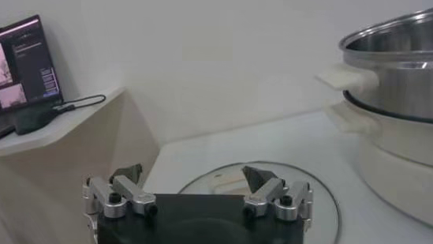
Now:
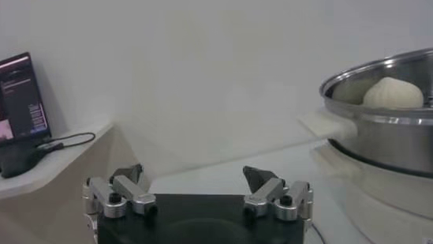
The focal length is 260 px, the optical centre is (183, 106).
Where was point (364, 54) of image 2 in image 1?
[389, 15]
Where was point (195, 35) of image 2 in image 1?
out of view
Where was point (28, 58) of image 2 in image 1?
[38, 21]
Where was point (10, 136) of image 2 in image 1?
[24, 100]
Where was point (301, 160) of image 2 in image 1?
[314, 126]
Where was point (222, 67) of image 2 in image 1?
[235, 30]
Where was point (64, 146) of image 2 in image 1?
[75, 107]
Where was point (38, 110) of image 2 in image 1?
[49, 74]
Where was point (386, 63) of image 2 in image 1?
[416, 18]
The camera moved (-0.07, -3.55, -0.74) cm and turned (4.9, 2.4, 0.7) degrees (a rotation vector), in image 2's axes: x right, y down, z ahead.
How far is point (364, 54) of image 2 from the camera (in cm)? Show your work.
Same point in image 1: (389, 15)
Lens distortion: small
Without the rotation = (389, 15) rotated by (-4.9, -2.4, -0.7) degrees = (366, 39)
Disparity in y = 39 - 54 = -15 px
Pixels from centre = 39 - 106 = -67 px
Depth = (focal length · move down - pixels from centre · move ahead) / disparity = (260 · (-3.55) - (-67) · (-0.74)) / (-15) = (-923 - 49.58) / (-15) = -972.58 / (-15) = 64.8 cm
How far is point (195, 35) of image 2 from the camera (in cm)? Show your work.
Same point in image 1: out of view, so can't triangulate
Depth by eye ≈ 68.7 cm
